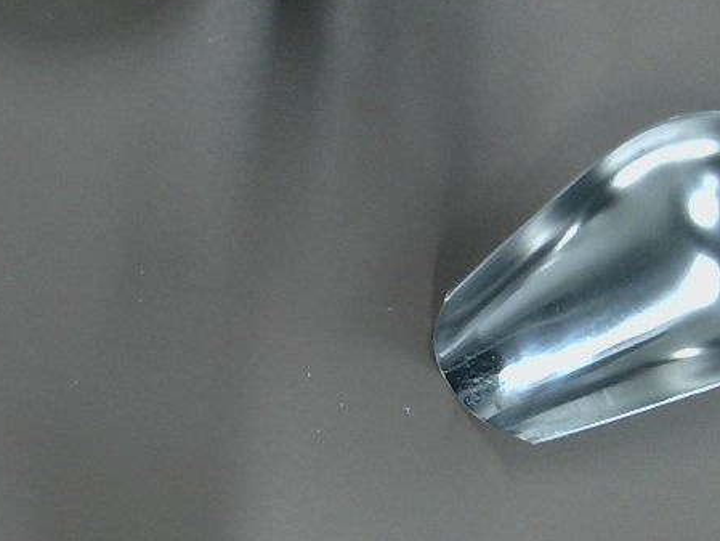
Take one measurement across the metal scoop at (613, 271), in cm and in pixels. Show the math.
Real size ≈ 9.3 cm
Endpoints: (582, 175), (658, 405)
Size in pixels = √((658 − 582)² + (405 − 175)²) = 242 px
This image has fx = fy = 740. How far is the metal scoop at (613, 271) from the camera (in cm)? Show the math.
Distance from the camera = focal length × real size / size in pixels = 740 × 9.3 / 242 = 28.4 cm
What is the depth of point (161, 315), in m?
0.31
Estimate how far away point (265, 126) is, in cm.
31.0
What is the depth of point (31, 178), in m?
0.31
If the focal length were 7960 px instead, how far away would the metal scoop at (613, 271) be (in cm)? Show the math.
Distance from the camera = focal length × real size / size in pixels = 7960 × 9.3 / 242 = 305.9 cm
